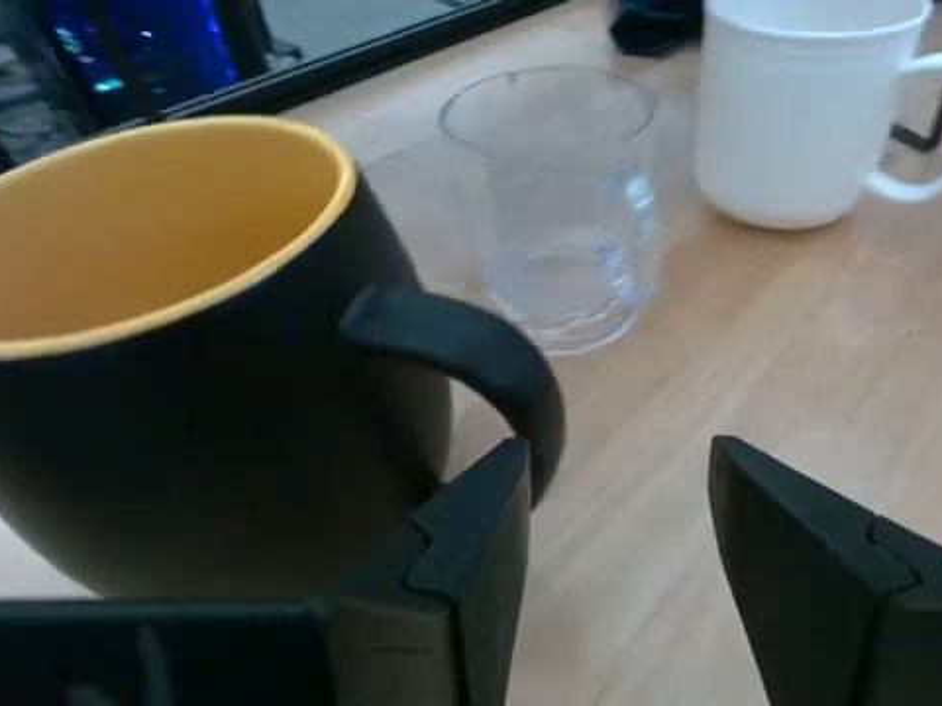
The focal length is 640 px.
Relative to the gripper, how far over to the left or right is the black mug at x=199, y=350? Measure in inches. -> 2.8 in to the left, approximately.
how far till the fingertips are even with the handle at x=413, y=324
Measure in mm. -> Estimated 21 mm.
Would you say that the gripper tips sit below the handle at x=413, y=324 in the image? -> Yes.
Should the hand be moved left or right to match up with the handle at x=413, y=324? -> The answer is left.
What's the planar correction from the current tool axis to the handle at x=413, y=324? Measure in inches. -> It's 1.5 in to the left and 0.8 in up in the gripper's frame.
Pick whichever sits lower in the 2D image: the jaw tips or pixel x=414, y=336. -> In the 2D image, the jaw tips appear lower than pixel x=414, y=336.
